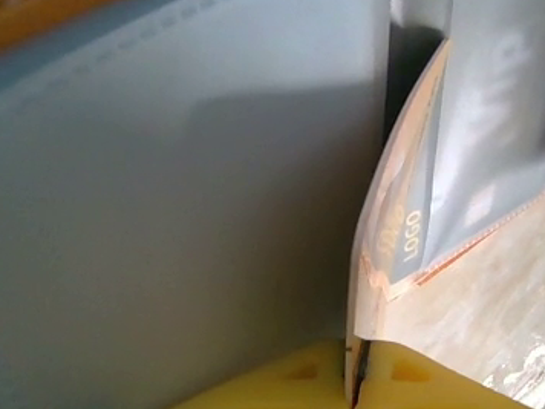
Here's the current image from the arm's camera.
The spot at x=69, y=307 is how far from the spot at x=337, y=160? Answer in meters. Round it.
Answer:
0.04 m
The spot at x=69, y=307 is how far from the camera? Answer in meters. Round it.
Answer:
0.06 m
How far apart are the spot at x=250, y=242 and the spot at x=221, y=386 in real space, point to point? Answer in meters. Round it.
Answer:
0.02 m
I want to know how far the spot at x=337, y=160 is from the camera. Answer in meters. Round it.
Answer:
0.08 m
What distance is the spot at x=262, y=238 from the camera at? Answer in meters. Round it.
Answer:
0.08 m
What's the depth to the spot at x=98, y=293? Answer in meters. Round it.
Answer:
0.06 m
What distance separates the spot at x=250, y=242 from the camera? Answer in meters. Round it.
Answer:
0.07 m
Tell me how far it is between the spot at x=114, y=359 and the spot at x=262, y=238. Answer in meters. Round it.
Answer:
0.02 m
